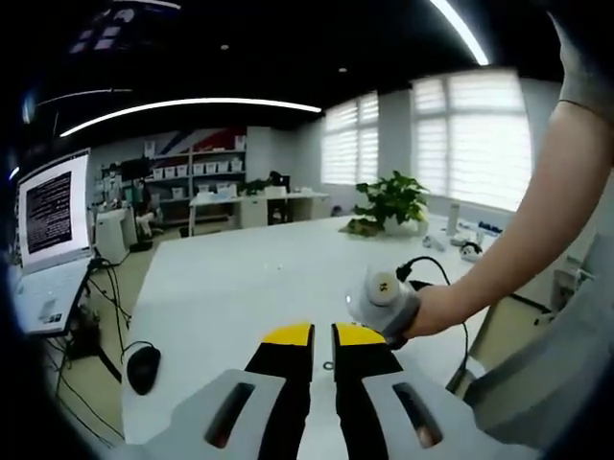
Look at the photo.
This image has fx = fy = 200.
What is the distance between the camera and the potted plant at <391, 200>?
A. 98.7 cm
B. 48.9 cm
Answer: A
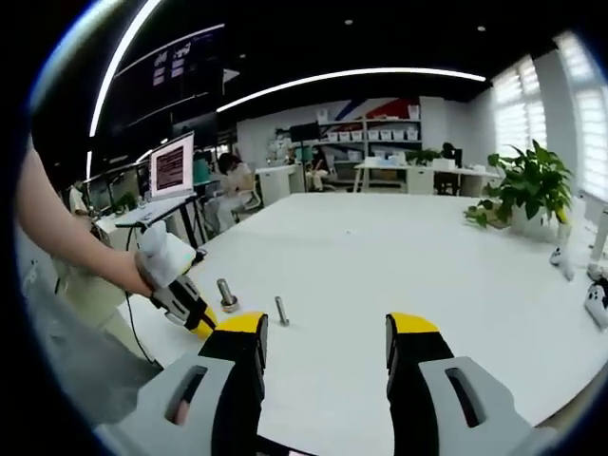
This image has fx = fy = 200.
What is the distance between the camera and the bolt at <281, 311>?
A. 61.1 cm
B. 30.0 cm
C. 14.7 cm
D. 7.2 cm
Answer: B
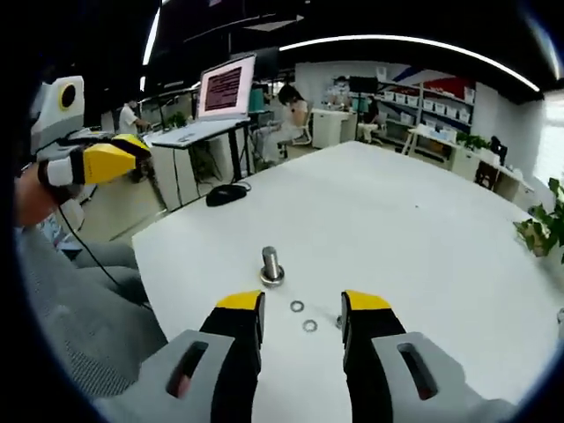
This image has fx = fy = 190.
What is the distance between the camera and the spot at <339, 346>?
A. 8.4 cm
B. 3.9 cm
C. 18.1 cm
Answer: C
